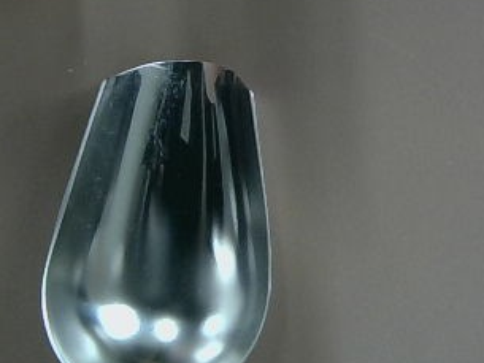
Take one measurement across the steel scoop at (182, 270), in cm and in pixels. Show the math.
Actual size ≈ 9.8 cm
Edge pixels: (53, 237), (270, 293)
Size in pixels = √((270 − 53)² + (293 − 237)²) = 224 px
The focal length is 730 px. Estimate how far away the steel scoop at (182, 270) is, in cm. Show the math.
Distance = focal length × actual size ÷ size in pixels = 730 × 9.8 ÷ 224 = 31.9 cm
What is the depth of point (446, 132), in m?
0.341
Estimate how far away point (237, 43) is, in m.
0.349
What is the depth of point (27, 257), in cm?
35.5
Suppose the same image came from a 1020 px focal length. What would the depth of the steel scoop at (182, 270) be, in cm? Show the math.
Distance = focal length × actual size ÷ size in pixels = 1020 × 9.8 ÷ 224 = 44.6 cm
